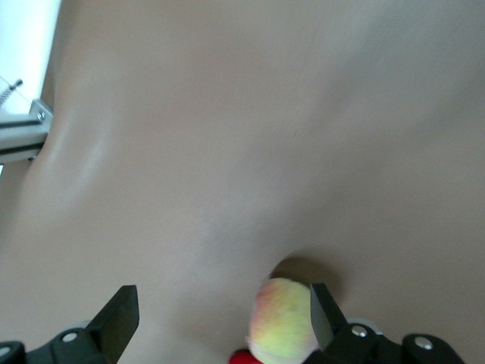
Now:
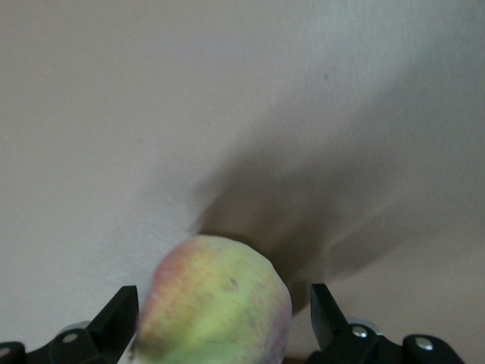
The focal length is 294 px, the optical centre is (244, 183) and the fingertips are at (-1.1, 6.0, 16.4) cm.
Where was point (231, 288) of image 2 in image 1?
[294, 309]
